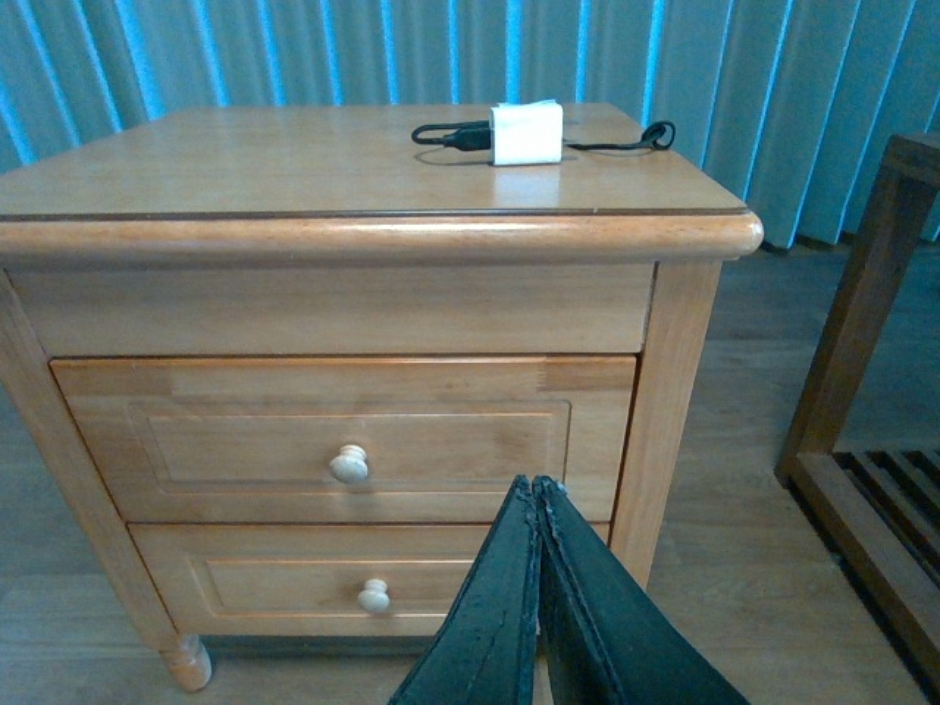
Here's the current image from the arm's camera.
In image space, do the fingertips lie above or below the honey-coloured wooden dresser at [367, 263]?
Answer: below
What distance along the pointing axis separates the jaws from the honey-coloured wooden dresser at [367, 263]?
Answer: approximately 230 millimeters
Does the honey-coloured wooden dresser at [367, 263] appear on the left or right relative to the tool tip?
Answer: left
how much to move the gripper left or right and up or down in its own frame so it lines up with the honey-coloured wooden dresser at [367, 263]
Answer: 65 millimeters to the left / 46 millimeters down
